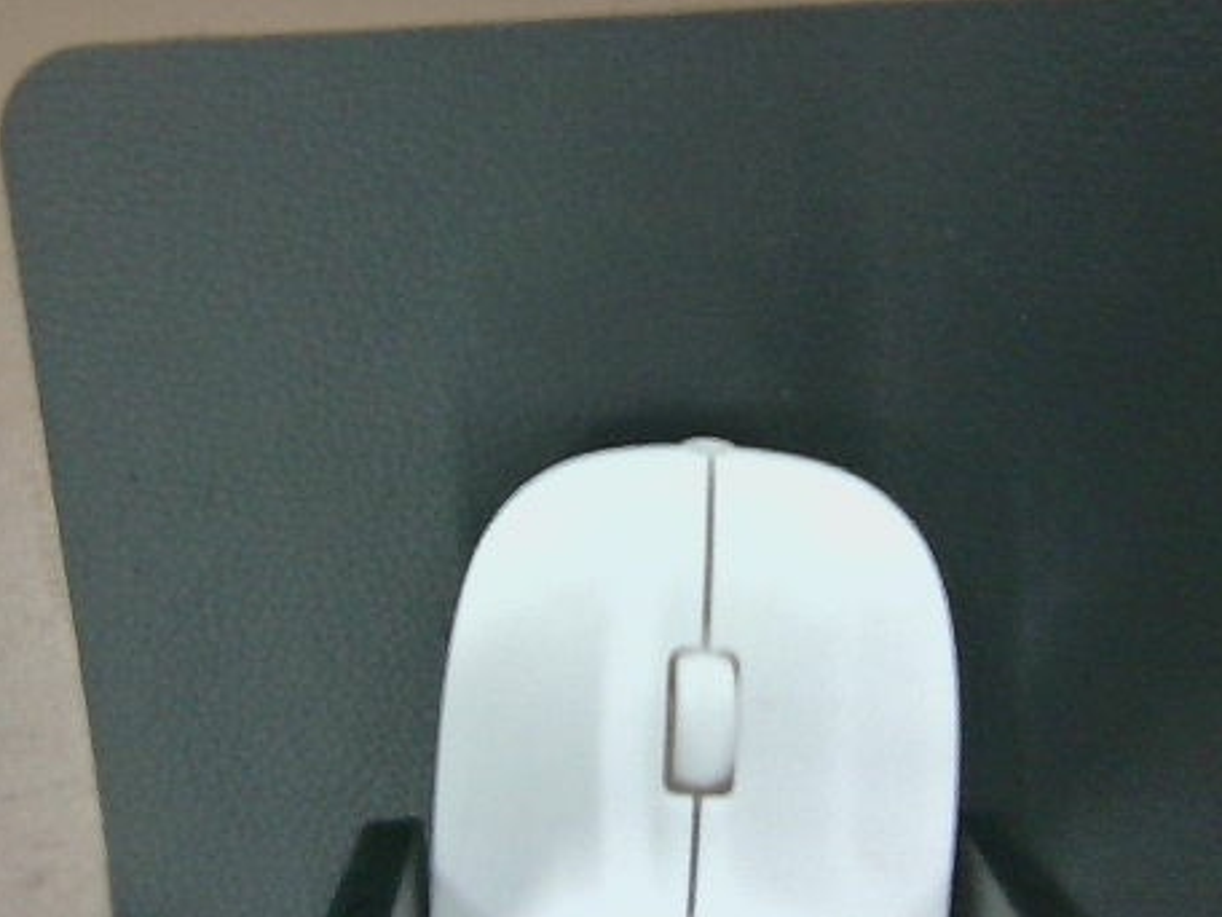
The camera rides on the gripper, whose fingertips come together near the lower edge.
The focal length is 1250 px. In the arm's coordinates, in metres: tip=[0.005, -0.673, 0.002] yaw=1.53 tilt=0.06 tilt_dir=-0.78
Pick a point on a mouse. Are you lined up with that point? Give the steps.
Mouse: at (695, 719)
Spot straight below the gripper: (681, 875)
Gap right in the picture ≈ 0.001 m
Gap up in the picture ≈ 0.029 m
Picture right, in the arm's axes = (cos(yaw), sin(yaw)) = (cos(1.53), sin(1.53)) = (0.041, 0.999)
Picture up, in the arm's axes = (-sin(yaw), cos(yaw)) = (-0.999, 0.041)
Move = gap right × picture right + gap up × picture up = 0.001 × (0.041, 0.999) + 0.029 × (-0.999, 0.041) = (-0.029, 0.002) m
Goal = tip + move = (0.005, -0.673) + (-0.029, 0.002) = (-0.024, -0.671) m
Distance to move = √((-0.029)² + 0.002²) = 0.029 m
Lined up (within 0.02 m)? 0.029 ≥ 0.02, so no
